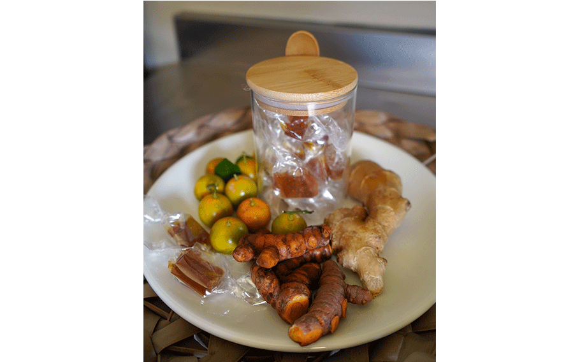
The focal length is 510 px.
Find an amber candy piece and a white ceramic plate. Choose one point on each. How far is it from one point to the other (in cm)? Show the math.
Amber candy piece: at (196, 271), depth ~ 40.9 cm
White ceramic plate: at (263, 318), depth ~ 38.7 cm
Gap across the image ~ 6.4 cm
Depth gap = 40.9 - 38.7 = 2.2 cm
Total distance = sqrt(gap across the image**2 + depth gap**2) = sqrt(6.4**2 + 2.2**2) = 6.8 cm
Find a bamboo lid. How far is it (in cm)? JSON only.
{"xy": [302, 78], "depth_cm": 43.4}
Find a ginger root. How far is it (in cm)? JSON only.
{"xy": [369, 226], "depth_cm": 43.4}
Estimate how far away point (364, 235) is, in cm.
42.6
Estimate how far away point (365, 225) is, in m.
0.435
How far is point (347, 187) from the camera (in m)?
0.512
